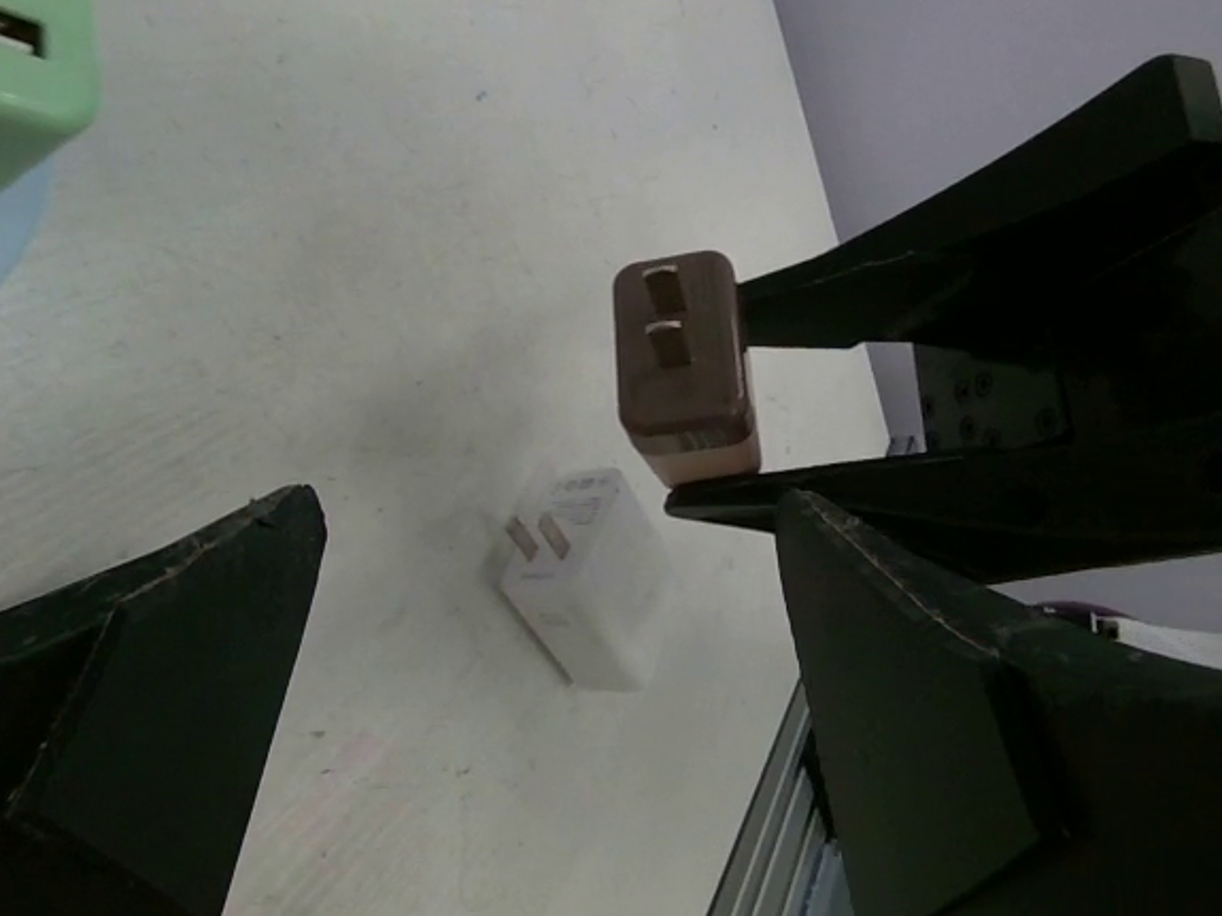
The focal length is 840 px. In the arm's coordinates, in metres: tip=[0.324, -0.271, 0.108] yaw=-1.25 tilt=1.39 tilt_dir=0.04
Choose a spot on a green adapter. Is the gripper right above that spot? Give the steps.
Green adapter: at (3, 24)
Going straight down, the gripper lands at: (240, 555)
Gap right in the picture ≈ -0.093 m
Gap up in the picture ≈ 0.044 m
Picture right, in the arm's axes = (cos(yaw), sin(yaw)) = (cos(-1.25), sin(-1.25)) = (0.315, -0.949)
Picture up, in the arm's axes = (-sin(yaw), cos(yaw)) = (0.949, 0.315)
Move = gap right × picture right + gap up × picture up = -0.093 × (0.315, -0.949) + 0.044 × (0.949, 0.315) = (0.012, 0.102) m
Goal = tip + move = (0.324, -0.271) + (0.012, 0.102) = (0.336, -0.169) m
Length of the move = √(0.012² + 0.102²) = 0.103 m
Lined up (within 0.02 m)? 0.103 ≥ 0.02, so no
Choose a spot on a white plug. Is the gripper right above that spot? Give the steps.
White plug: at (587, 574)
Going straight down, the gripper lands at: (240, 555)
Gap right in the picture ≈ 0.101 m
Gap up in the picture ≈ 0.006 m, after correcting for the viewing angle (in raw pixels, the point is below the landing spot)
Picture right, in the arm's axes = (cos(yaw), sin(yaw)) = (cos(-1.25), sin(-1.25)) = (0.315, -0.949)
Picture up, in the arm's axes = (-sin(yaw), cos(yaw)) = (0.949, 0.315)
Move = gap right × picture right + gap up × picture up = 0.101 × (0.315, -0.949) + 0.006 × (0.949, 0.315) = (0.038, -0.094) m
Goal = tip + move = (0.324, -0.271) + (0.038, -0.094) = (0.362, -0.365) m
Length of the move = √(0.038² + (-0.094)²) = 0.101 m
Lined up (within 0.02 m)? 0.101 ≥ 0.02, so no
